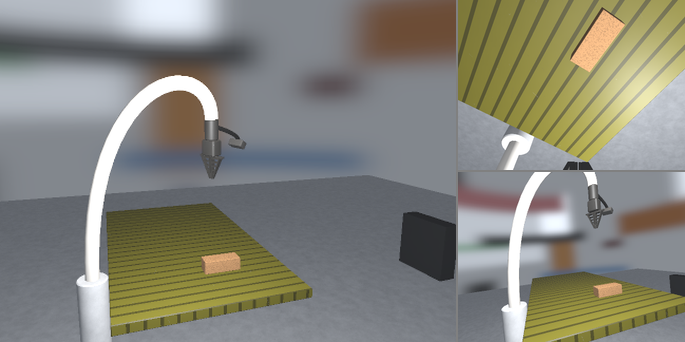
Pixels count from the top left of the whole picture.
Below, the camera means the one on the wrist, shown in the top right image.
Q: Work out how far the box at column 597, row 40 is from the camera's viewpoint. Measure in centimetres. Reply in plain English.
A: 34.9 cm, roughly.
Q: What is the depth value of the surface at column 683, row 112? Measure in centimetres. Reply in plain English.
A: I'd estimate 132.6 cm.
Q: Of the surface at column 467, row 28 and the surface at column 645, row 149, which has the smaller depth? Reply in plain English.
A: It looks like the surface at column 467, row 28 is nearer.
Q: How far is the box at column 597, row 40 to the surface at column 478, row 21? Measure in centimetres. Reply in plain English.
A: Straight line: 26.1 cm.
